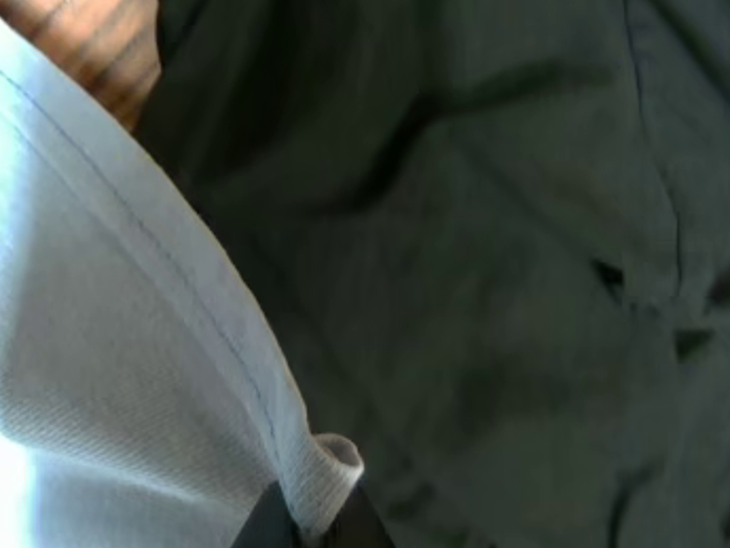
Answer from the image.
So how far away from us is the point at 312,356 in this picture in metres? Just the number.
0.21

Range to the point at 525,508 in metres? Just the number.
0.25

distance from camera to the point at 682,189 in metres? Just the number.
0.22

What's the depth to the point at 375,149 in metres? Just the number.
0.19

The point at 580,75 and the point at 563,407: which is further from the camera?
point at 563,407

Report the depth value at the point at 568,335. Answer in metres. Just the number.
0.23

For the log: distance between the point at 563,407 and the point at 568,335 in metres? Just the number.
0.03

